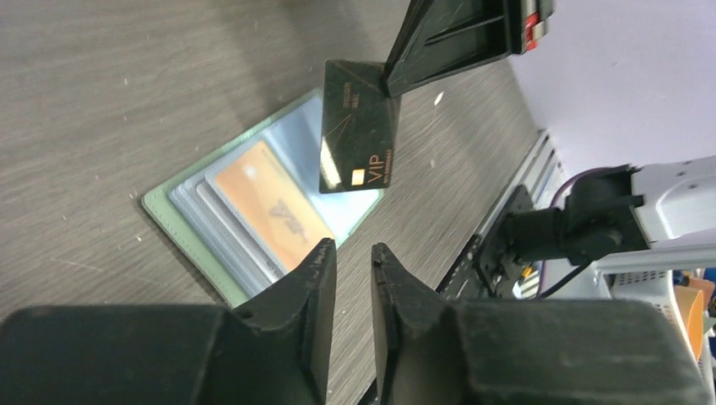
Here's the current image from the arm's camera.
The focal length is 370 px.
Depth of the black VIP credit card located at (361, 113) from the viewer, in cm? 22.8 cm
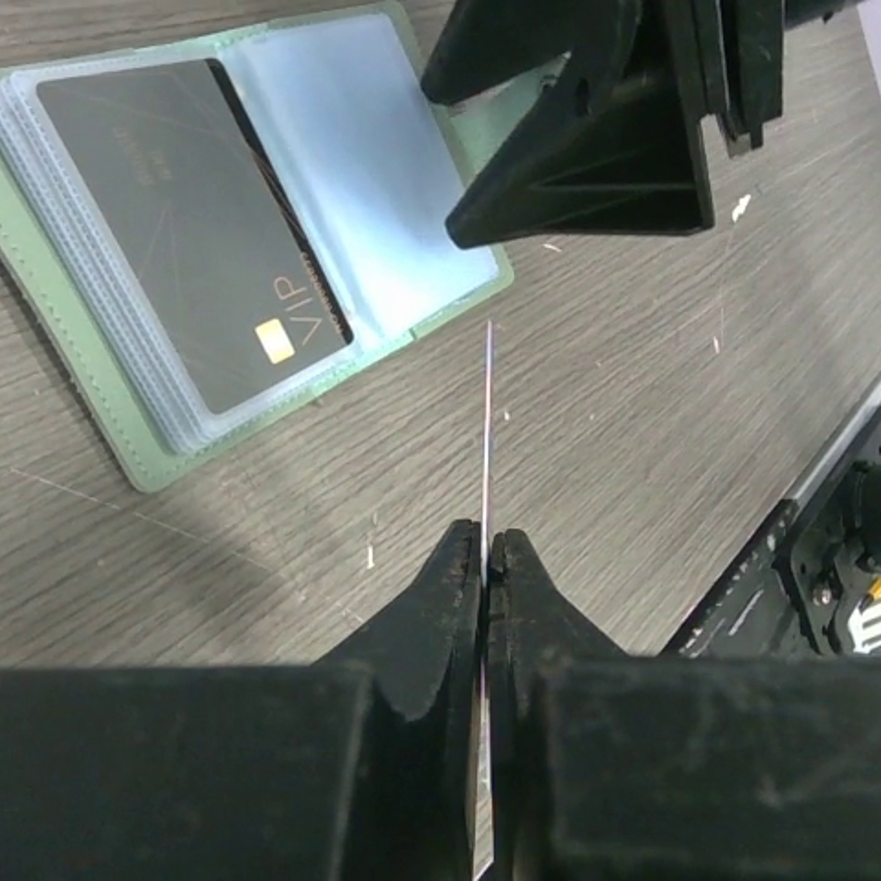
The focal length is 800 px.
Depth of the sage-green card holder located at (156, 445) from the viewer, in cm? 20.2 cm
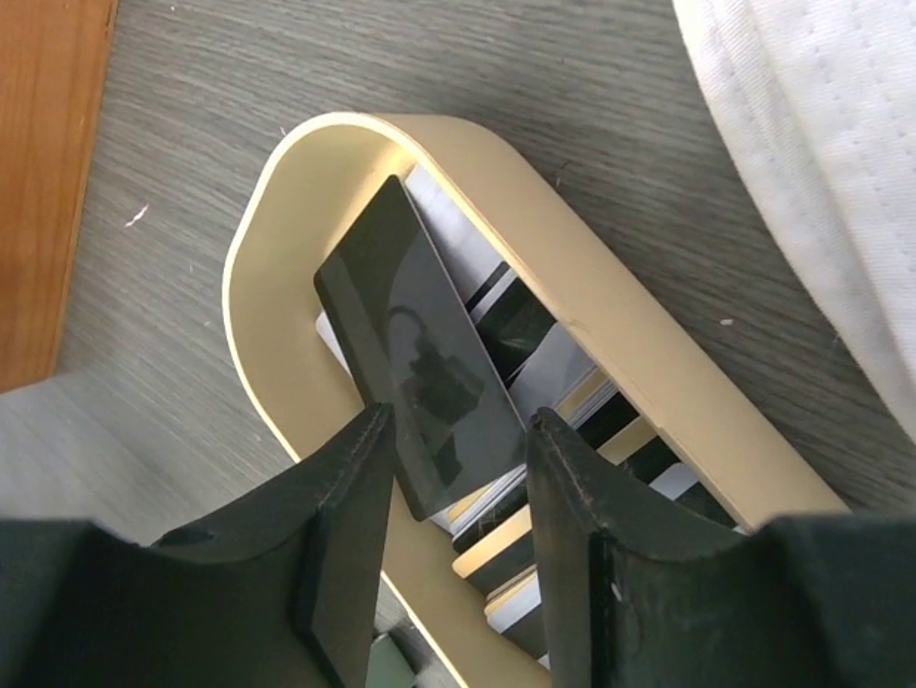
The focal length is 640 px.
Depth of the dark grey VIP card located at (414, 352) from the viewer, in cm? 17.2 cm
